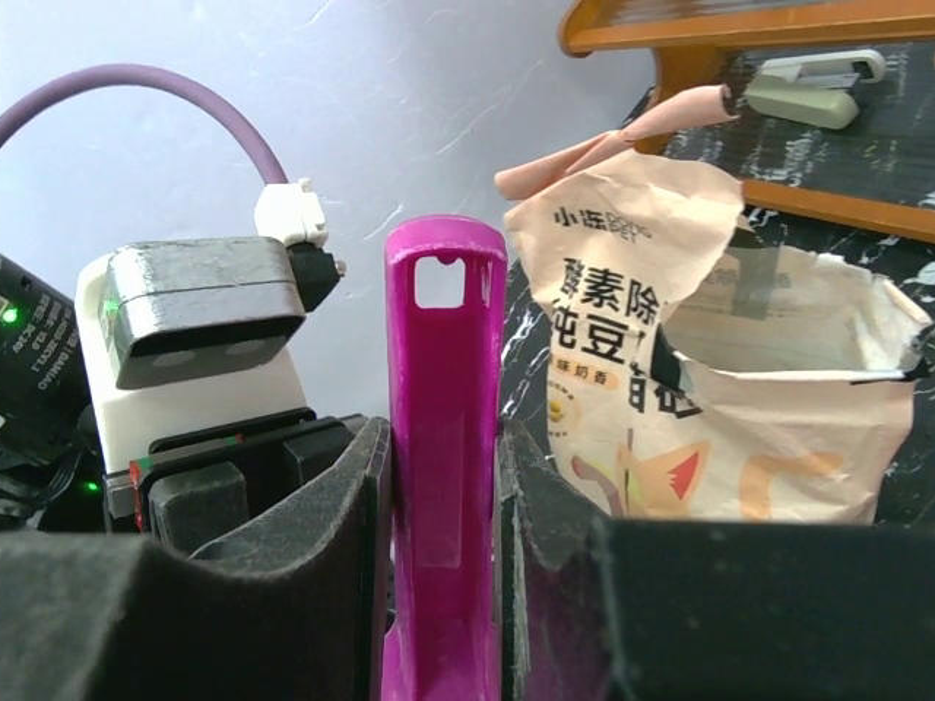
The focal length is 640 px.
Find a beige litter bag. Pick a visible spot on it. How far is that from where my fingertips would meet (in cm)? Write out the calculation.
Where the fingertips would meet: at (448, 432), depth ~ 14.9 cm
Beige litter bag: at (706, 322), depth ~ 35.9 cm
Forward = object depth - fingertip depth = 35.9 - 14.9 = 21.0 cm
Right of the fingertips ~ 13.5 cm
Down from the fingertips ~ -3.7 cm
Distance = sqrt(forward**2 + right**2 + down**2) = sqrt(21.0**2 + 13.5**2 + (-3.7)**2) = 25.2 cm
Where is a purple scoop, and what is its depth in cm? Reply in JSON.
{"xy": [443, 342], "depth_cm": 12.4}
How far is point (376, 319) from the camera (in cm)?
78.0
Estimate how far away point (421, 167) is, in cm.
72.7
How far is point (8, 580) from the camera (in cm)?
3.2
